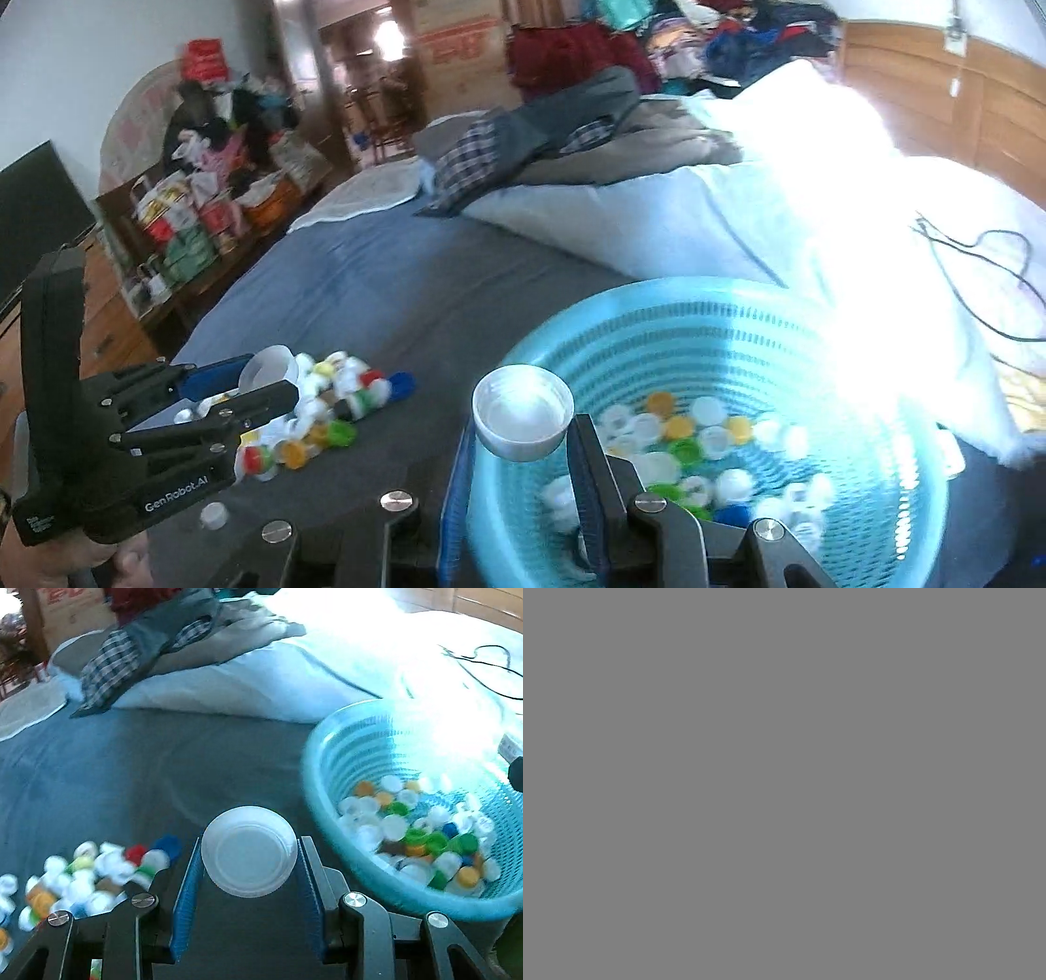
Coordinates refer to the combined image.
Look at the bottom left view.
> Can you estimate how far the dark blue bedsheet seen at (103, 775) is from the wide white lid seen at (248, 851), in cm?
45.6 centimeters
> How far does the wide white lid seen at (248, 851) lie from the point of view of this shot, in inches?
4.4 inches
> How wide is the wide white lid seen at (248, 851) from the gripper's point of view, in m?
0.039 meters
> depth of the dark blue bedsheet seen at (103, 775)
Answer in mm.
485 millimeters
